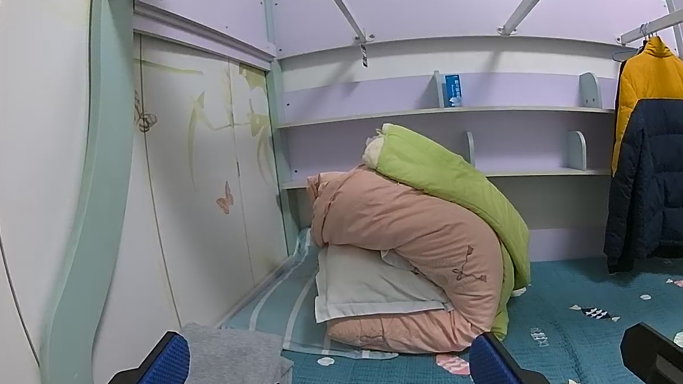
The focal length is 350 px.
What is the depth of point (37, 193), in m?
0.42
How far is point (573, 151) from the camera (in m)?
1.06
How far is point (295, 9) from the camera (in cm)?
122.0
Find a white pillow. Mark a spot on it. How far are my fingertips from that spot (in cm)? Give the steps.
Where the fingertips would meet: pixel (328, 327), depth ≈ 13.1 cm
White pillow: pixel (356, 283), depth ≈ 86.7 cm
Forward = object depth - fingertip depth = 86.7 - 13.1 = 73.6 cm
Right of the fingertips ≈ 6.7 cm
Down from the fingertips ≈ 8.3 cm
Total distance = √(forward² + right² + down²) = √(73.6² + 6.7² + 8.3²) = 74.4 cm
